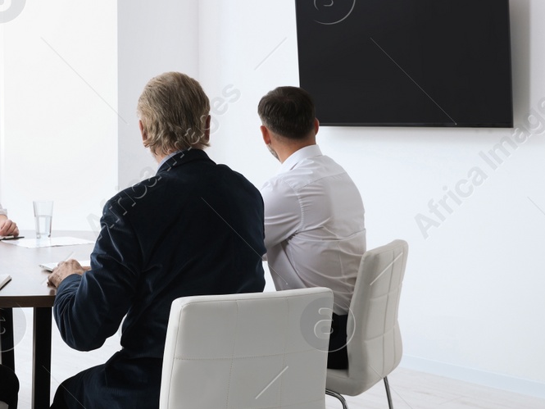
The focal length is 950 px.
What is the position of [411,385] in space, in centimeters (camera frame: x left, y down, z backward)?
(-63, 83, -454)

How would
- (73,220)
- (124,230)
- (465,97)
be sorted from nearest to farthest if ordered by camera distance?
(124,230) → (465,97) → (73,220)

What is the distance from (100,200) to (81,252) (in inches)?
99.1

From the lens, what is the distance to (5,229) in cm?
349

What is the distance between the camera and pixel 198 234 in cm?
228

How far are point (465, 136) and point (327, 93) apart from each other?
2.53 feet

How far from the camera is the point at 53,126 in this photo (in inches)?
232

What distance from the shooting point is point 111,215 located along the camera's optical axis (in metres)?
2.24

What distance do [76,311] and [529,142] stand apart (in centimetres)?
270

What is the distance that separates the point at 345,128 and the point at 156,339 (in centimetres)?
289

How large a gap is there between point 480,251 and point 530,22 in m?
1.07

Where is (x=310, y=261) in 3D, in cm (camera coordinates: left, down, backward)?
(-11, 17, -296)

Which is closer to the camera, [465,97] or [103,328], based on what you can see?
[103,328]

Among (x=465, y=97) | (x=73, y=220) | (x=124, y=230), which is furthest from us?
(x=73, y=220)

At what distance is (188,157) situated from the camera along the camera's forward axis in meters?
2.35

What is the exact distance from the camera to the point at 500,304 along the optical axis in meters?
4.53

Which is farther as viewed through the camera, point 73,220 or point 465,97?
point 73,220

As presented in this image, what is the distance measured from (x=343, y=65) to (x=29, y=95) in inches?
87.5

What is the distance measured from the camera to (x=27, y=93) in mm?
6000

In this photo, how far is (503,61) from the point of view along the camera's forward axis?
4.31 meters

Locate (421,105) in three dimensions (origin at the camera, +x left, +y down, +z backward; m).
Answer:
(-0.70, -0.47, -4.61)

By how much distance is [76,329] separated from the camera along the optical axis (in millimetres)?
2274

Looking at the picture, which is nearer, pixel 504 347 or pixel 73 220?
pixel 504 347
